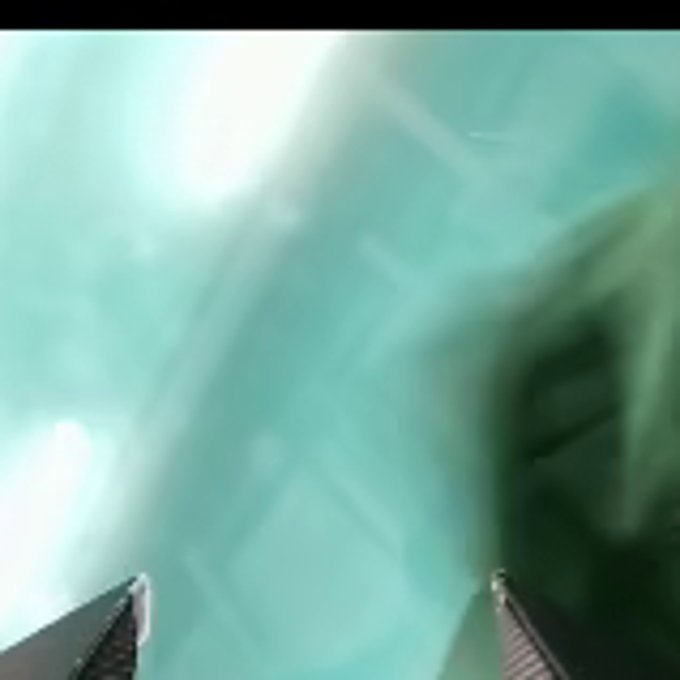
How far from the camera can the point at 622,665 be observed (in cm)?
12.5

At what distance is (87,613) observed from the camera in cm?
14.3

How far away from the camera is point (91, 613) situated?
0.142 metres

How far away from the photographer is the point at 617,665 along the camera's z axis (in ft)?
0.409

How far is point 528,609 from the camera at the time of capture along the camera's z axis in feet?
0.478

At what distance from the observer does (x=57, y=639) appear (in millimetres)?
132
